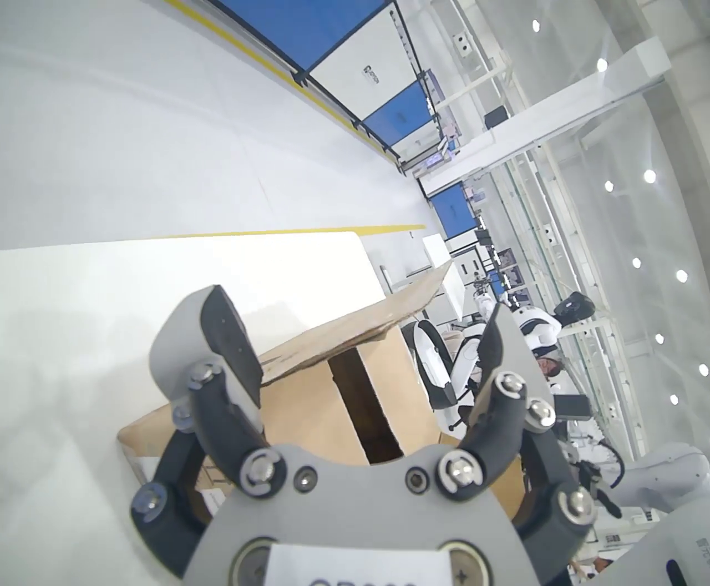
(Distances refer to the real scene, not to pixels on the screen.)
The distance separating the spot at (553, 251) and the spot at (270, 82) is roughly 614 centimetres.
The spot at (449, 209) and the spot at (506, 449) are 648 centimetres apart.
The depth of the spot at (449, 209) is 594 centimetres.
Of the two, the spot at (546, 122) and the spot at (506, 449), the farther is the spot at (546, 122).
